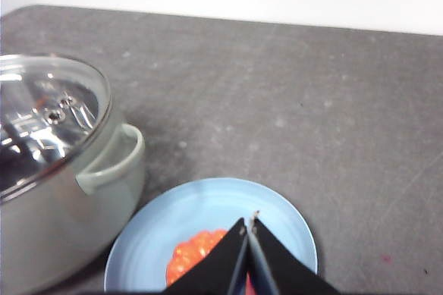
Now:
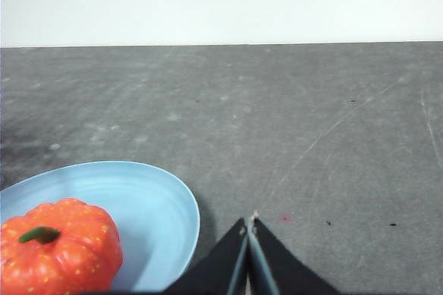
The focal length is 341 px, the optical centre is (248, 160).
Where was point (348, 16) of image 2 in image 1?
out of view
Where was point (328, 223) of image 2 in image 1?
[425, 271]
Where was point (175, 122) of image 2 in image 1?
[282, 129]
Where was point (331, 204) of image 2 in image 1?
[430, 251]
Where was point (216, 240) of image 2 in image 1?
[325, 269]
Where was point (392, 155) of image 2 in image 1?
out of view
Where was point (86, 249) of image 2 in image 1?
hidden
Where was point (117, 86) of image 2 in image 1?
[226, 76]
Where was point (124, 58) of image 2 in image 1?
[229, 38]
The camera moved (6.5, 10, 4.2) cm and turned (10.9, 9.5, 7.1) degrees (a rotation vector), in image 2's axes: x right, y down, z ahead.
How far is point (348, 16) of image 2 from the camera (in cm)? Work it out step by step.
In image 1: out of view, so can't triangulate
Estimated depth: about 69.2 cm
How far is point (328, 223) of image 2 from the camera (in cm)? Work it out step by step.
In image 1: (425, 271)
Lens distortion: small
Without the rotation = (425, 271) rotated by (-10.9, -9.5, -7.1) degrees = (385, 317)
Disparity in y = 317 - 223 = 94 px
Pixels from centre = 317 - 160 = 157 px
Depth = (focal length * move down - pixels from centre * move ahead) / disparity = (341 * 10 - 157 * 4.2) / 94 = (3410 - 659.4) / 94 = 2750.6 / 94 = 29.3 cm
